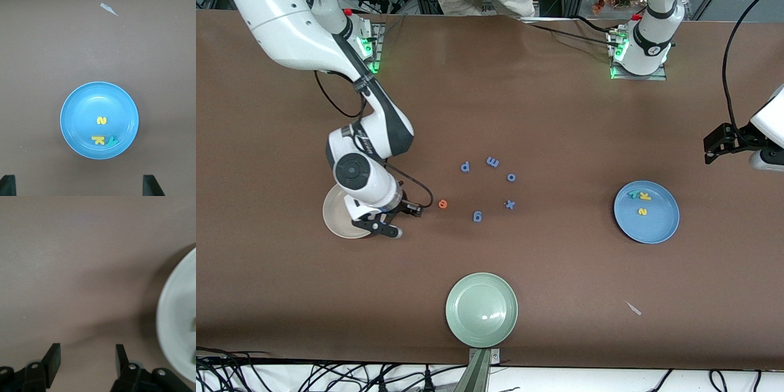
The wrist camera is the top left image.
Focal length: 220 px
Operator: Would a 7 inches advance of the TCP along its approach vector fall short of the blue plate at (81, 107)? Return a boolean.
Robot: true
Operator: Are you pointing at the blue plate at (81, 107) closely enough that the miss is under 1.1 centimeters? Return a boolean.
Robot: false
